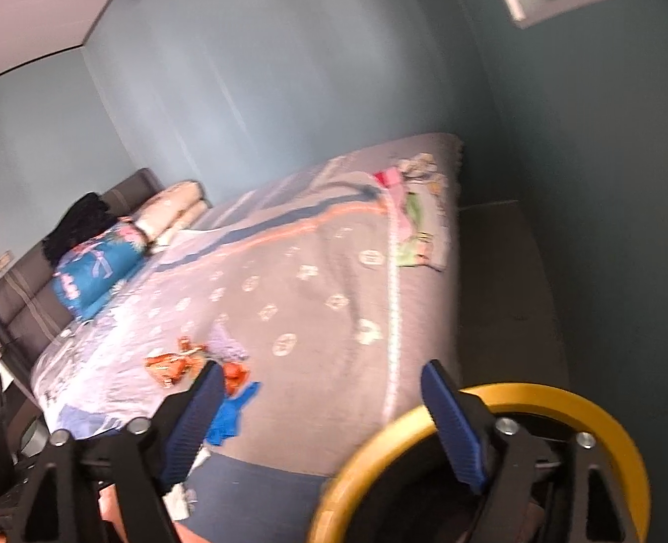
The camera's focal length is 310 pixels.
Would the spot at (454, 176) be more than 50 centimetres from the camera in this shot?
Answer:
yes
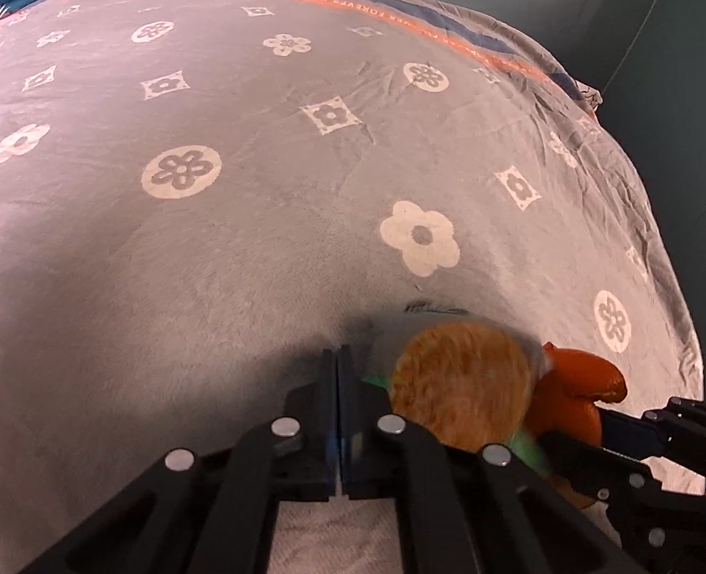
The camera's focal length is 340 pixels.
Would the spot at (401, 303) be more than 9 centimetres from the camera in this shot?
Answer:
yes
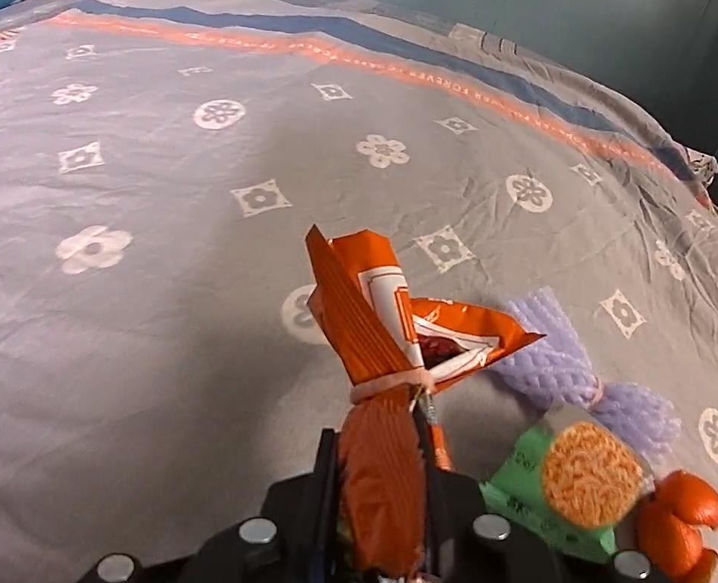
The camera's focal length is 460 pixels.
Would the spot at (194, 227) be more than 20 centimetres from the camera in this shot?
Answer:
yes
